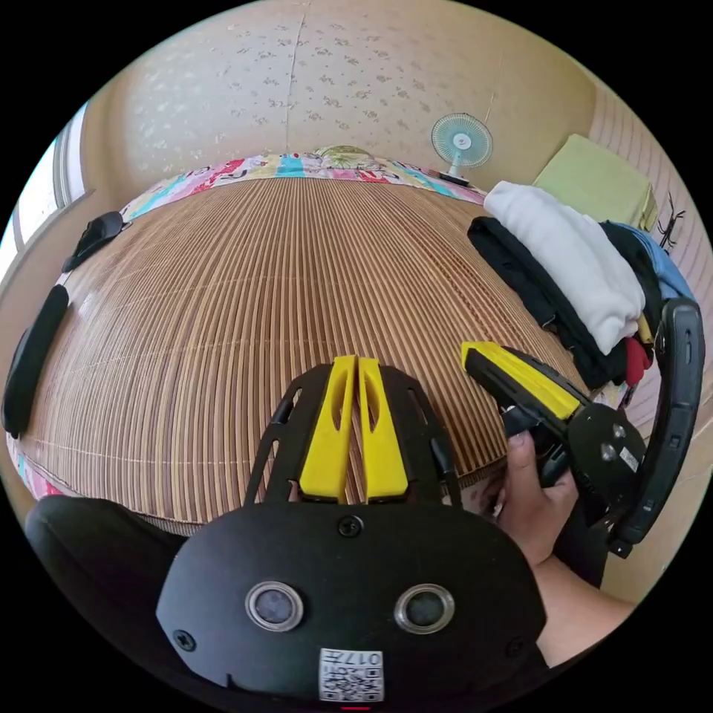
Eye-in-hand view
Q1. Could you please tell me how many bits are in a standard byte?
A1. Eight bits

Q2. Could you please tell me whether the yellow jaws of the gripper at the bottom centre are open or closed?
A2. They are closed or nearly closed, with their tips almost touching.

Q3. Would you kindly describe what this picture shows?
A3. A fisheye view shows a bed covered with a brown slatted mat, with a pile of clothes and a small fan beyond it, and two black and yellow grippers in the foreground, one of them held by a person's hand.

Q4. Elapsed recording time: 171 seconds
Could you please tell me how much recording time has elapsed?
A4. 171 seconds

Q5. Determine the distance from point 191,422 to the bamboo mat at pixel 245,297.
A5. About 11.5 cm.

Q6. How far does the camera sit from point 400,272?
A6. About 22.2 cm.

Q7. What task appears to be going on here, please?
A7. Possibly handling or folding clothes with hand-held grippers

